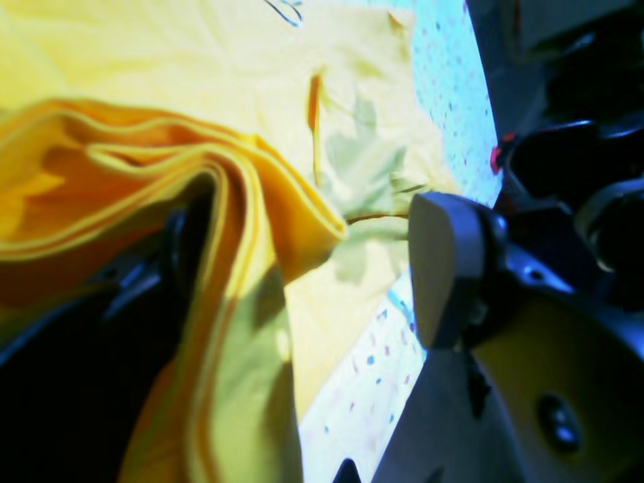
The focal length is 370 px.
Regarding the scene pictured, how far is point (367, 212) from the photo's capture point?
0.285 meters

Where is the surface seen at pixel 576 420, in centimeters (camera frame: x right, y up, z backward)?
(4.3, -3.0, -6.0)

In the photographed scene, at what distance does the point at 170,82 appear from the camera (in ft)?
0.597

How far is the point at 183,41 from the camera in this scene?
0.617ft

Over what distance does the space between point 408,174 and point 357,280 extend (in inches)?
5.21

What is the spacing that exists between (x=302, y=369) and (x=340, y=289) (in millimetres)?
62

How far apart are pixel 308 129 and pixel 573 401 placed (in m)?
0.223

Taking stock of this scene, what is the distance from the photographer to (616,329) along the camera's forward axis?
5.5 centimetres

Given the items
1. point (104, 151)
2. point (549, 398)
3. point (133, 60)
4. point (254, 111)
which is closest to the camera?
point (549, 398)

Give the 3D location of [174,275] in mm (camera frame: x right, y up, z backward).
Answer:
(-33, -8, -82)

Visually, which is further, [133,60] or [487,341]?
[133,60]

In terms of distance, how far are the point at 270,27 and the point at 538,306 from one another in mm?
239

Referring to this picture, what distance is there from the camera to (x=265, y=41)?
0.768ft

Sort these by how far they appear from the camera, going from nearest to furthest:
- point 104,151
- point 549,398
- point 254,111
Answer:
point 549,398
point 104,151
point 254,111

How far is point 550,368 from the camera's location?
66mm

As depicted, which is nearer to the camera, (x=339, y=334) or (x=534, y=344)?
(x=534, y=344)

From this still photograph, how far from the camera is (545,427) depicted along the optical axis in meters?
0.066

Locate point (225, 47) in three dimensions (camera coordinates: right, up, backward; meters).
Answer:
(-0.055, 0.110, -0.209)

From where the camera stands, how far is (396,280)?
31.0 centimetres

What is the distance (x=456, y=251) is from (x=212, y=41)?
7.44 inches

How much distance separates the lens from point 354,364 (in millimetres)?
253

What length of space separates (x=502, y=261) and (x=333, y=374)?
0.179 meters
